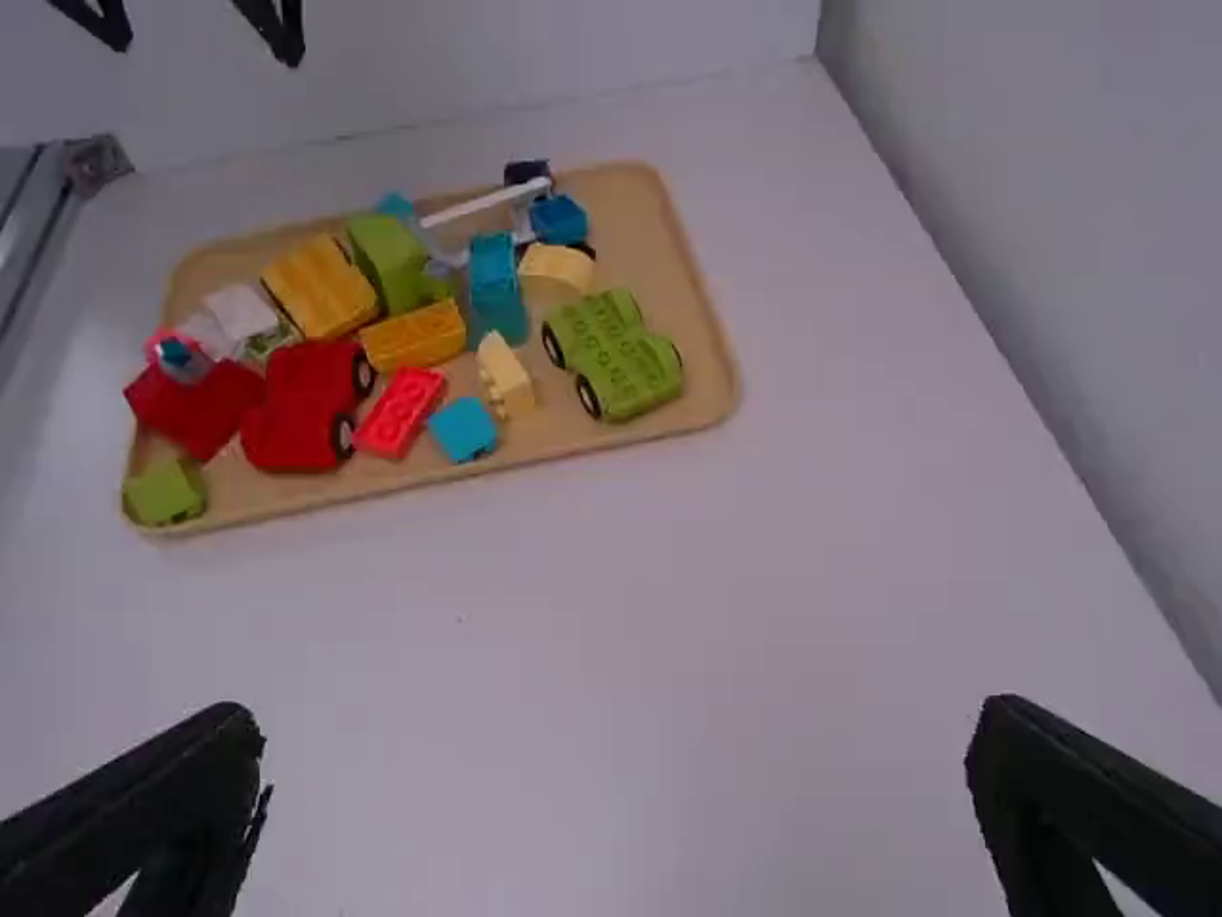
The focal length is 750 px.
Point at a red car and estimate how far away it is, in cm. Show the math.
Pixel: (298, 430)
Edge pixels: (265, 391), (354, 420)
Size in the image = sqrt((354 - 265)^2 + (420 - 391)^2) = 94 px
True size ≈ 5.9 cm
Depth = focal length * true size / size in the image = 750 * 5.9 / 94 = 47.1 cm
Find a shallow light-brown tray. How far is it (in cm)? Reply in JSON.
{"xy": [638, 239], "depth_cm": 54.9}
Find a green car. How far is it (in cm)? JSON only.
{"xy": [625, 367], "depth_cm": 45.1}
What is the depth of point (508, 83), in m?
0.660
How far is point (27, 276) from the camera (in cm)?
57.1
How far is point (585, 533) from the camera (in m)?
0.418
